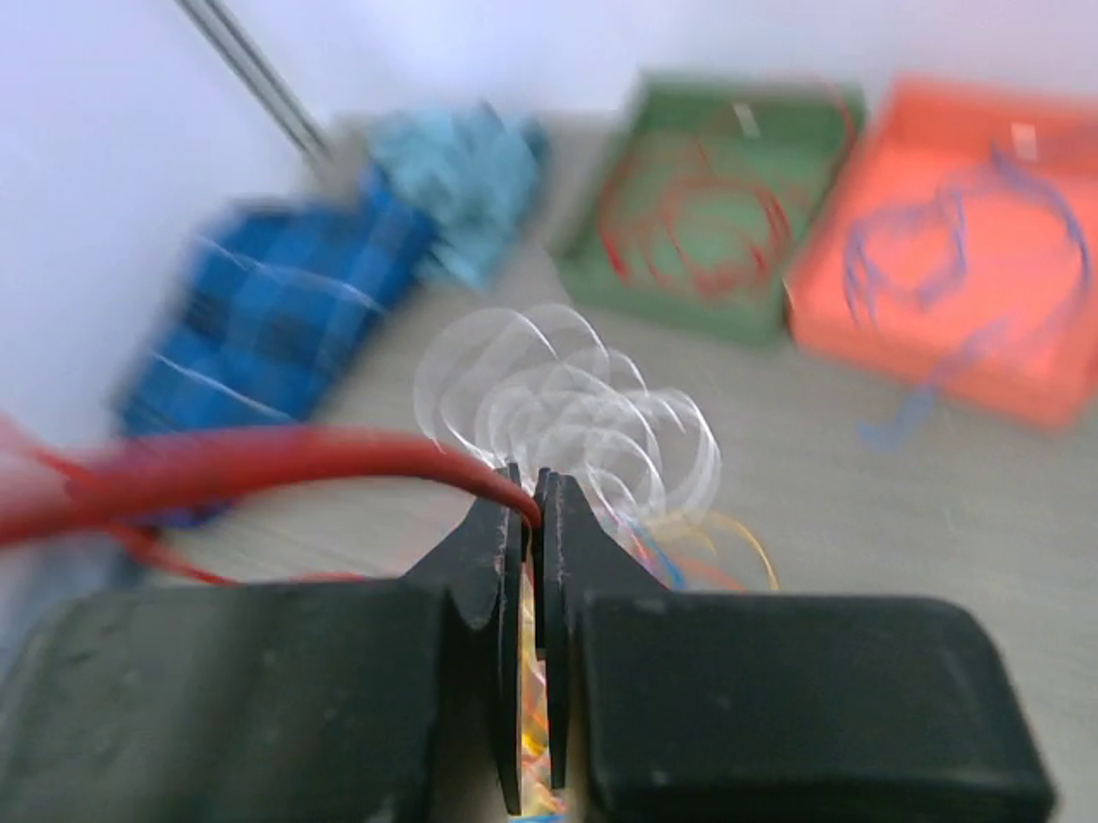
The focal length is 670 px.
Query: How far is the green tray seen at (772, 138) away from the blue plaid cloth seen at (292, 283)?
(1) 43.0 cm
(2) 25.0 cm
Result: 1
Query: Distance of the light blue cloth seen at (467, 167) from the lens?
(1) 18.8 cm
(2) 58.9 cm
(3) 104.3 cm
(4) 33.3 cm
Result: 2
Query: The blue plaid cloth seen at (292, 283) — how long is it?
(1) 261.2 cm
(2) 125.1 cm
(3) 28.7 cm
(4) 60.0 cm
Result: 3
